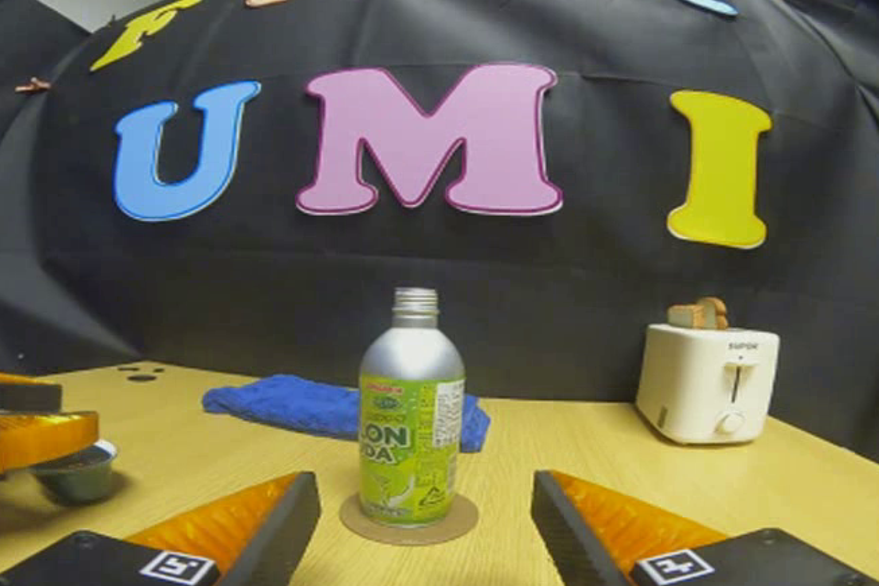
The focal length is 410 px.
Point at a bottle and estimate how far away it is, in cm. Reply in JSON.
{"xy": [408, 371], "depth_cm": 23.0}
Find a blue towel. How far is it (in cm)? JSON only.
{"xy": [283, 402], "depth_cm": 44.0}
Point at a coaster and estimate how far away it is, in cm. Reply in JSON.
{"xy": [439, 532], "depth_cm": 24.4}
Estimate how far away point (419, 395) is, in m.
0.231
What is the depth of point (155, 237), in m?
0.558
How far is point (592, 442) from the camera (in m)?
0.409
